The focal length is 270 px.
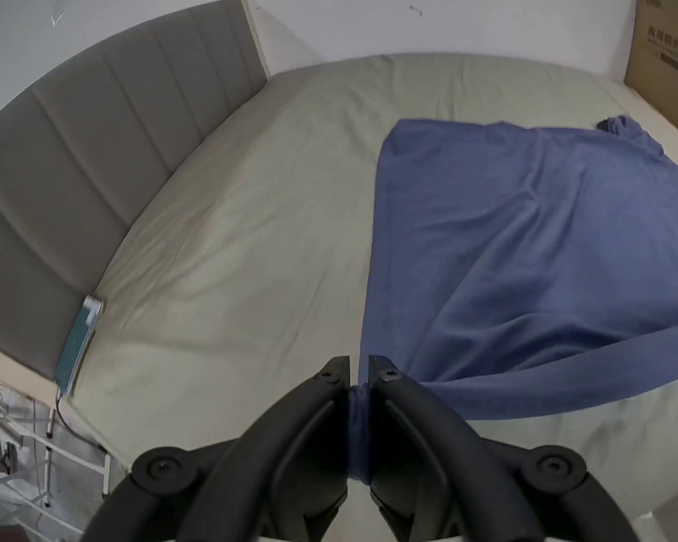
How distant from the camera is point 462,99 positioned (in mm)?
434

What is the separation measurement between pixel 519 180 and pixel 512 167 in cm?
2.8

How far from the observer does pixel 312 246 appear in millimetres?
291

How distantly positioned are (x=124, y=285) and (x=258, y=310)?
0.843 ft

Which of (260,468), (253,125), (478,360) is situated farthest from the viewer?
(253,125)

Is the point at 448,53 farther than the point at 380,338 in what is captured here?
Yes

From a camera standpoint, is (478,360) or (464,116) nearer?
(478,360)

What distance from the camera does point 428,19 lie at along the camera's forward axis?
0.609m

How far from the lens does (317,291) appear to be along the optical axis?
0.845ft

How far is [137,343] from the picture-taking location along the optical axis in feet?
0.865

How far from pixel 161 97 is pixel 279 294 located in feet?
1.787

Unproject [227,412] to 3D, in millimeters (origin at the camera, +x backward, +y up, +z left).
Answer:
(-204, -123, 97)

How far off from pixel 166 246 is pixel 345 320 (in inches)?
11.75

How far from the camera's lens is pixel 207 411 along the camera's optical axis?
0.207 meters

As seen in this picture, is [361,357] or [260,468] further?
[361,357]

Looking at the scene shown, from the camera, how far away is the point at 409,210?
0.945 feet

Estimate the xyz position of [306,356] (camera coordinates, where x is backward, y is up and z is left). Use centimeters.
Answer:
(-22.2, -7.2, 2.8)

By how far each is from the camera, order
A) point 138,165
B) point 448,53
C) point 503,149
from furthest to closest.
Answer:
point 448,53, point 138,165, point 503,149

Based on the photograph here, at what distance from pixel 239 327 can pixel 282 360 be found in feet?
0.196

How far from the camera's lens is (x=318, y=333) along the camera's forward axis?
232 mm

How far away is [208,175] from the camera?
1.467 ft

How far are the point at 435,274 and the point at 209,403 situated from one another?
0.778 ft

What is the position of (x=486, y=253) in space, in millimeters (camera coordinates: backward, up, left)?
(-231, 15, -139)
